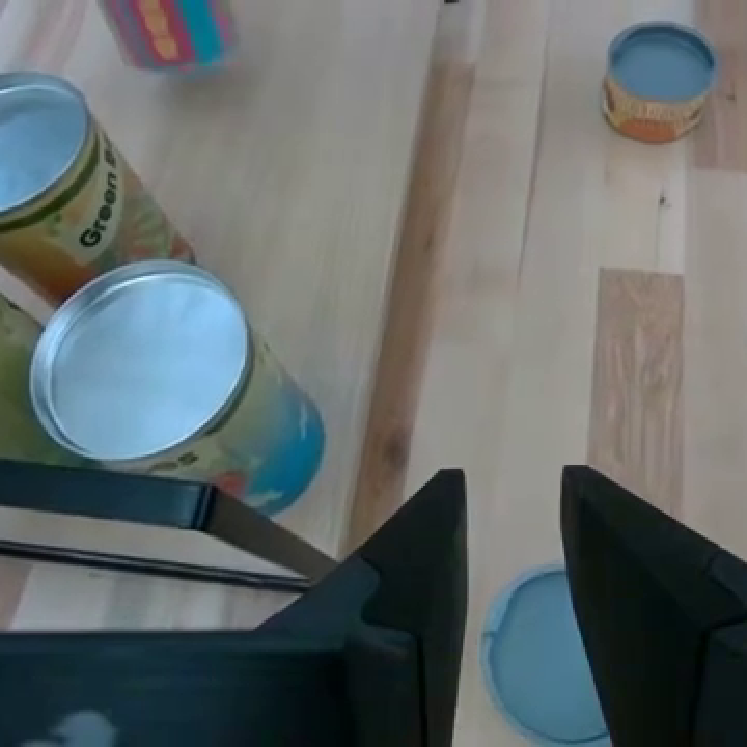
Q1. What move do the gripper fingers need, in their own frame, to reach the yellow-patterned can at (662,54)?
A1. Right by 115 mm, up by 102 mm, forward by 343 mm.

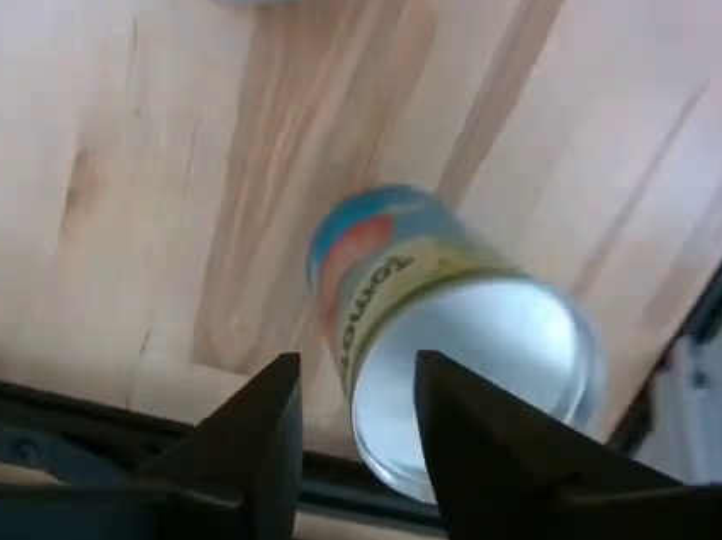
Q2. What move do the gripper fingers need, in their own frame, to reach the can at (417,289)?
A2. Right by 18 mm, up by 5 mm, forward by 35 mm.

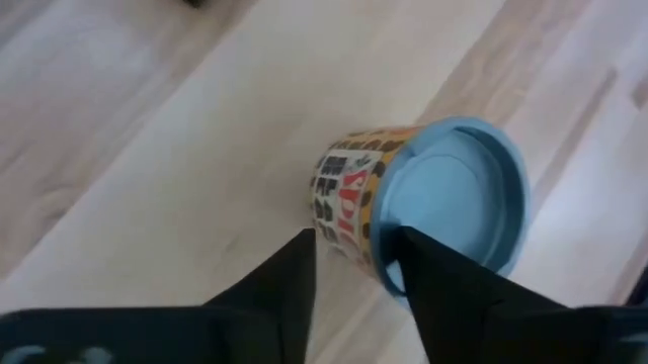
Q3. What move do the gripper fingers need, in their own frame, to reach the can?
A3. Right by 23 mm, up by 22 mm, forward by 2 mm.

